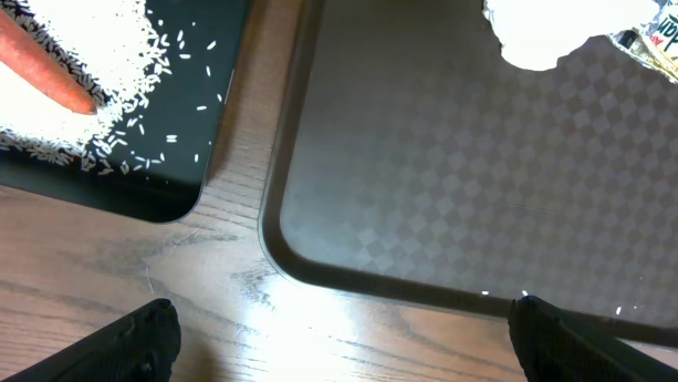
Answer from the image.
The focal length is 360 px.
Q1. Estimate the camera's range to the spot at pixel x=71, y=278.
A1. about 264 mm

Q2. Estimate the camera's range to the spot at pixel x=281, y=342.
A2. about 289 mm

Q3. Estimate the camera's range to the spot at pixel x=592, y=66.
A3. about 269 mm

Q4. Estimate the camera's range to the spot at pixel x=616, y=280.
A4. about 303 mm

Q5. Estimate the camera's range to the spot at pixel x=661, y=69.
A5. about 269 mm

